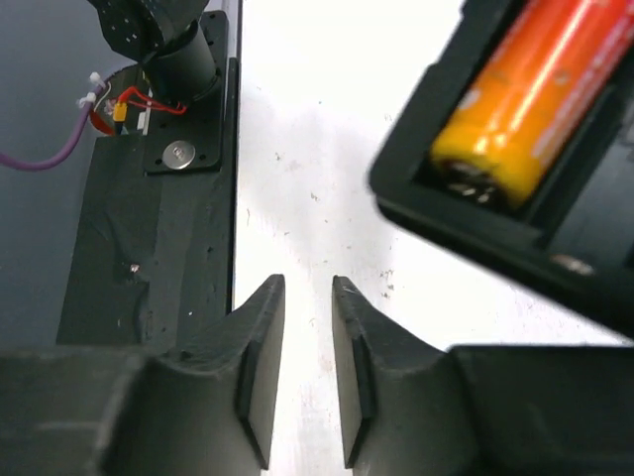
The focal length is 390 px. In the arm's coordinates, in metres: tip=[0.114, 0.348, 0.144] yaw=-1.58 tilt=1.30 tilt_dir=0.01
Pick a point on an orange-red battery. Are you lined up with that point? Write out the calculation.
Orange-red battery: pixel (513, 119)
Where the gripper would land if lowered straight down: (325, 347)
Gap right in the picture ~ 0.031 m
Gap up in the picture ~ -0.020 m, ignoring height (the point only appears above the landing spot because of the viewpoint)
Picture right, in the arm's axes = (cos(yaw), sin(yaw)) = (cos(-1.58), sin(-1.58)) = (-0.009, -1.000)
Picture up, in the arm's axes = (-sin(yaw), cos(yaw)) = (1.000, -0.009)
Move = gap right * picture right + gap up * picture up = 0.031 * (-0.009, -1.000) + (-0.020) * (1.000, -0.009) = (-0.020, -0.031) m
Target = tip + move = (0.114, 0.348) + (-0.020, -0.031) = (0.094, 0.317) m
Distance to move = sqrt((-0.020)**2 + (-0.031)**2) = 0.037 m
Lined up (within 0.02 m)? 0.037 >= 0.02, so no
